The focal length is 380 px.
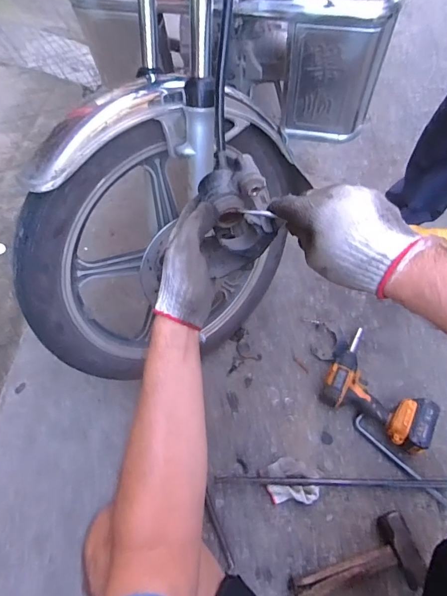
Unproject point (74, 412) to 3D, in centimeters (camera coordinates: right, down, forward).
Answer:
(-36.8, 28.1, 95.8)

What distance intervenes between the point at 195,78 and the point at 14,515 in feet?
3.138

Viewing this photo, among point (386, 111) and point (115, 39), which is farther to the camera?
point (386, 111)

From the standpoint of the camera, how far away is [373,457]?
880mm

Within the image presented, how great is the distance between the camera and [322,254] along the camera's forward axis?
0.324 meters

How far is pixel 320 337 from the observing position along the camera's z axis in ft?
3.347

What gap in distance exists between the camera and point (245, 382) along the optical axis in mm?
972

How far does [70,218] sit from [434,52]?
1891 mm

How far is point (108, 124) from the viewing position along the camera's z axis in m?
0.561

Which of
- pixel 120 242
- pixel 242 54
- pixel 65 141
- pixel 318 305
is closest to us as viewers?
pixel 65 141

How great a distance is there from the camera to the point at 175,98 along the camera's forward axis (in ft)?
1.970

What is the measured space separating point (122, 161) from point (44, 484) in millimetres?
746

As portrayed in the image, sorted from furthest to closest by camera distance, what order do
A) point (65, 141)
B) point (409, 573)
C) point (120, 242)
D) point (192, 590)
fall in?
point (120, 242) > point (409, 573) > point (65, 141) > point (192, 590)

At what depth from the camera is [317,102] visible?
32.83 inches

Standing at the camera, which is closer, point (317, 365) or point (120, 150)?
point (120, 150)

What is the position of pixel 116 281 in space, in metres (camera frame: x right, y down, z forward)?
(-0.310, -0.048, 1.116)

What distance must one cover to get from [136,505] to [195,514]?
6.3cm

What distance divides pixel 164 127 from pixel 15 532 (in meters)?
0.887

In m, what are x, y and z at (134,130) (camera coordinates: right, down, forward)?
(-0.137, -0.259, 0.581)

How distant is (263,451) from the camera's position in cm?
89.5

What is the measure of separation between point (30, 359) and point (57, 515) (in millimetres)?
383

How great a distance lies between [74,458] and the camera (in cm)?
91.5

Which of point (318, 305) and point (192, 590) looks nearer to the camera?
point (192, 590)
